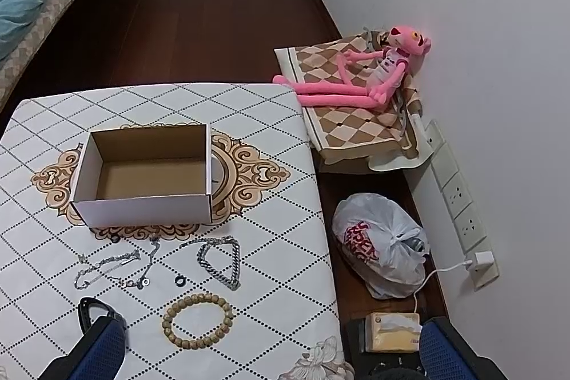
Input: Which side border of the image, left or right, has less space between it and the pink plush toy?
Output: right
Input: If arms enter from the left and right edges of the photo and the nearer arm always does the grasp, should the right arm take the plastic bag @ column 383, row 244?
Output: yes
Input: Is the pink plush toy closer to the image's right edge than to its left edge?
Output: yes
